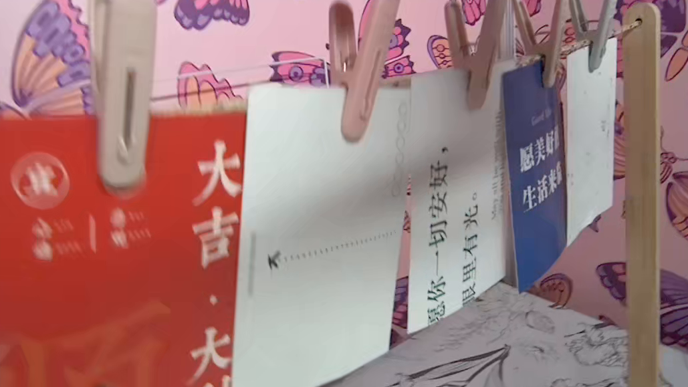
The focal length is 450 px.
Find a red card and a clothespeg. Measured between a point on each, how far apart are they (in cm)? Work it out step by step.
Red card: at (111, 270), depth ≈ 14.2 cm
Clothespeg: at (121, 8), depth ≈ 12.6 cm
Gap across the image ≈ 7.3 cm
Depth gap = 14.2 - 12.6 = 1.6 cm
Distance = sqrt(gap across the image^2 + depth gap^2) = sqrt(7.3^2 + 1.6^2) = 7.5 cm
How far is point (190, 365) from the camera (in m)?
0.17
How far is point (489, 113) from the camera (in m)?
0.27
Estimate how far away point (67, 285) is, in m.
0.14
